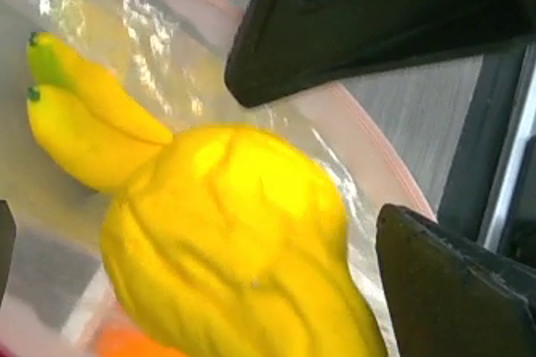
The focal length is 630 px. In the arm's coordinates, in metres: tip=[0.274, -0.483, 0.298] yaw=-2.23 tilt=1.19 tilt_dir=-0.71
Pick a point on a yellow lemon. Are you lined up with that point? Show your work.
Yellow lemon: pixel (237, 287)
Going straight down, the gripper lands at: (192, 214)
Gap right in the picture ≈ 0.008 m
Gap up in the picture ≈ -0.017 m
Picture right, in the arm's axes = (cos(yaw), sin(yaw)) = (cos(-2.23), sin(-2.23)) = (-0.612, -0.790)
Picture up, in the arm's axes = (-sin(yaw), cos(yaw)) = (0.790, -0.612)
Move = gap right × picture right + gap up × picture up = 0.008 × (-0.612, -0.790) + (-0.017) × (0.790, -0.612) = (-0.018, 0.004) m
New position = tip + move = (0.274, -0.483) + (-0.018, 0.004) = (0.256, -0.479) m
Length of the move = √((-0.018)² + 0.004²) = 0.018 m
Lined up (within 0.02 m)? 0.018 < 0.02, so yes
